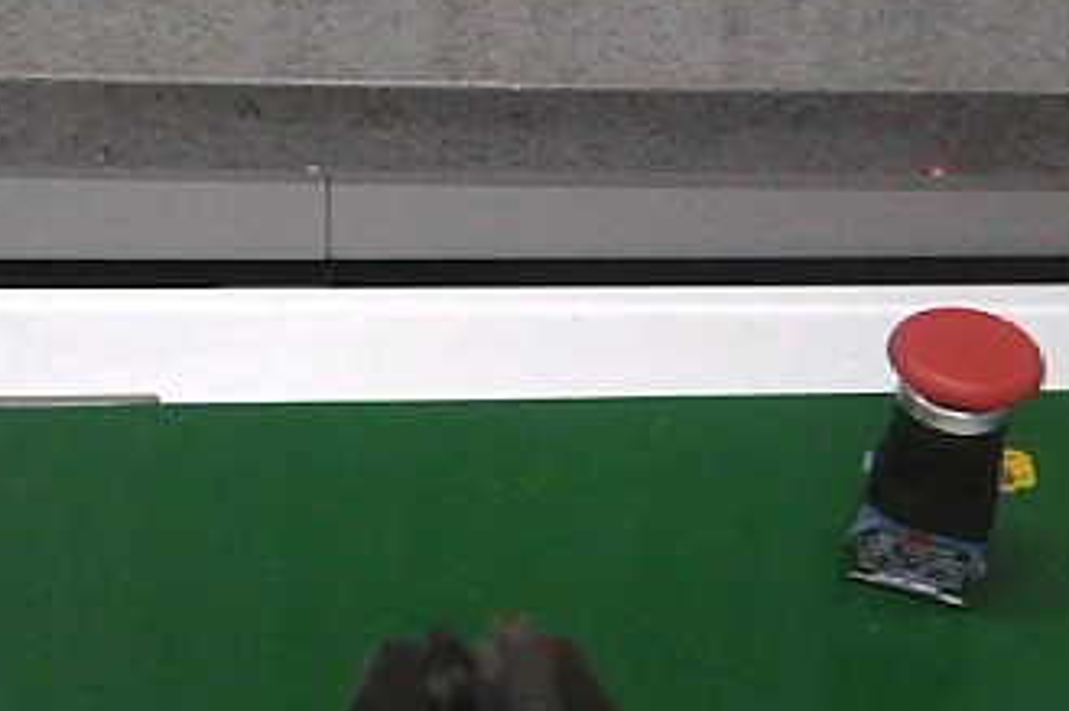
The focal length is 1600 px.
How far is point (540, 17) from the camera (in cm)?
67.8
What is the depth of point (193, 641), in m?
0.411
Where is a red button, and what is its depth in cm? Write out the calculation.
Position in the image: (969, 361)
Edges: (891, 360), (1041, 360)
Size in pixels = 1041 - 891 = 150 px
Physical size ~ 3.9 cm
Distance from the camera = focal length * physical size / size in pixels = 1600 * 3.9 / 150 = 41.6 cm
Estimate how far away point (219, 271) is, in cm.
67.7
